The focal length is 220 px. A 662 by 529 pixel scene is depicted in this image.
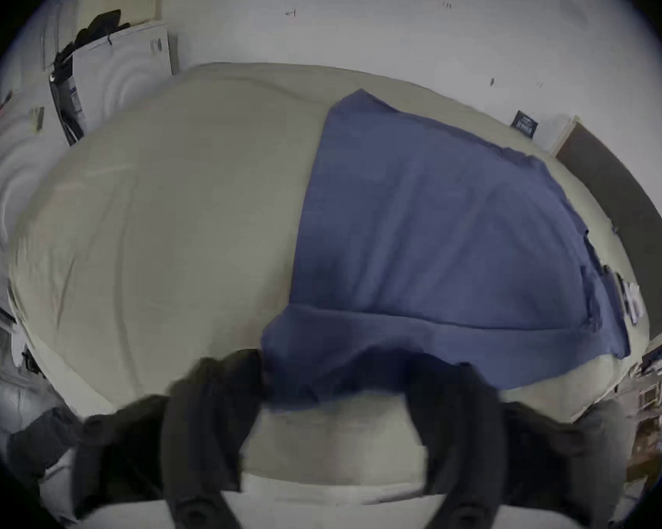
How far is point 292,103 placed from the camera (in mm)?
299

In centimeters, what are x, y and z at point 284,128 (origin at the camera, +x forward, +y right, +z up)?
(25.1, -6.2, 18.0)

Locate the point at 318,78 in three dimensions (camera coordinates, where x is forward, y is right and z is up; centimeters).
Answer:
(43.4, -3.5, 48.6)

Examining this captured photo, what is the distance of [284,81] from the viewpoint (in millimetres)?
384

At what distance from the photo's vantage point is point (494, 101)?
2.238 ft

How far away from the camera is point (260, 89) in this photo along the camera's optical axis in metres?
0.335

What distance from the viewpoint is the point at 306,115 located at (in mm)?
277

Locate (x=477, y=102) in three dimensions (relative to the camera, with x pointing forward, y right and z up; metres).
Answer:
(0.716, 0.717, 0.800)

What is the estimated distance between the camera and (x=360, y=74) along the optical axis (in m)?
0.575

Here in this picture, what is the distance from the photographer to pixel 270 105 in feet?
0.953

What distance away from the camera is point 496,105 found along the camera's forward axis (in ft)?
2.282

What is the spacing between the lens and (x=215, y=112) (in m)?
0.268
